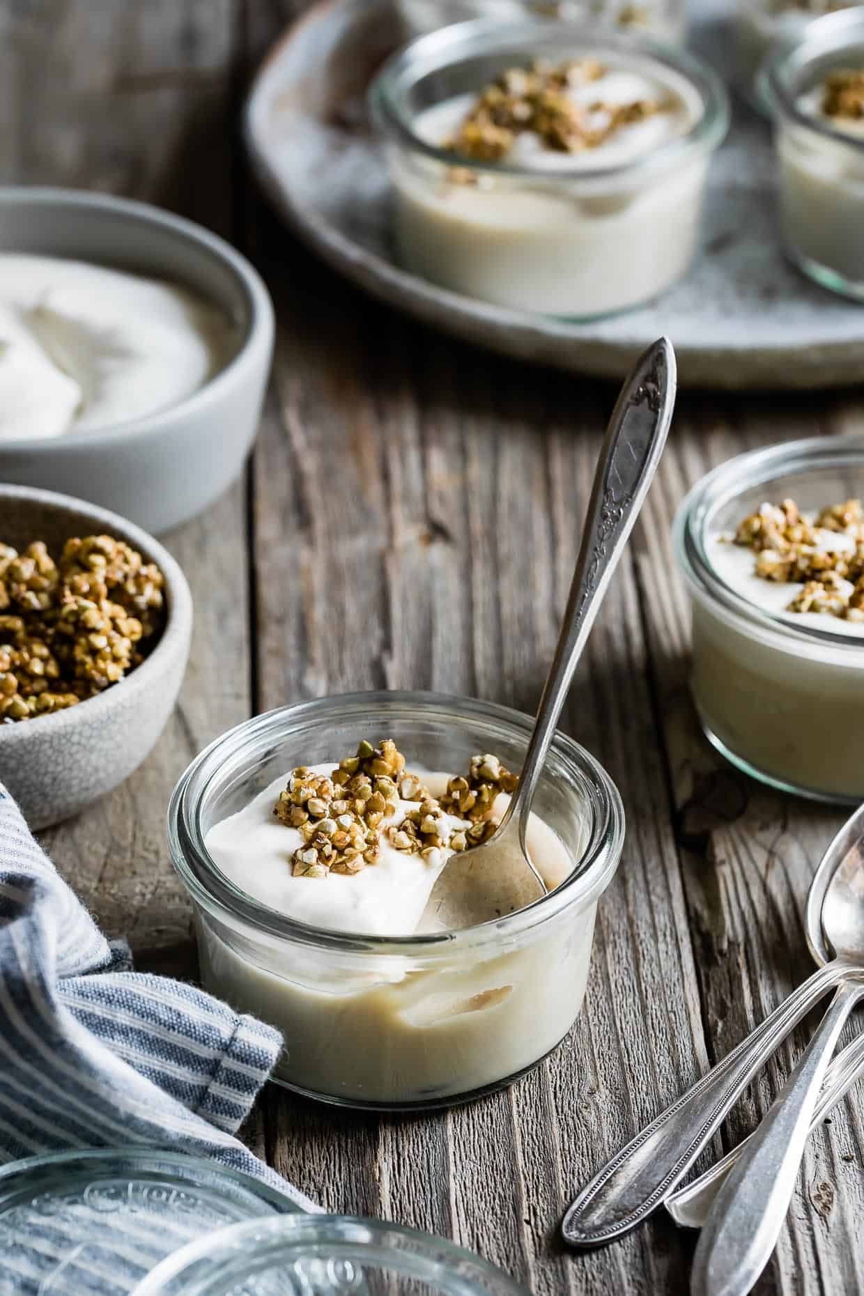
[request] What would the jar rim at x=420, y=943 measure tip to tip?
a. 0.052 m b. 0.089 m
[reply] b.
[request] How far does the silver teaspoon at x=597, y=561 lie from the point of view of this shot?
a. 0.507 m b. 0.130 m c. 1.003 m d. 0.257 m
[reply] a.
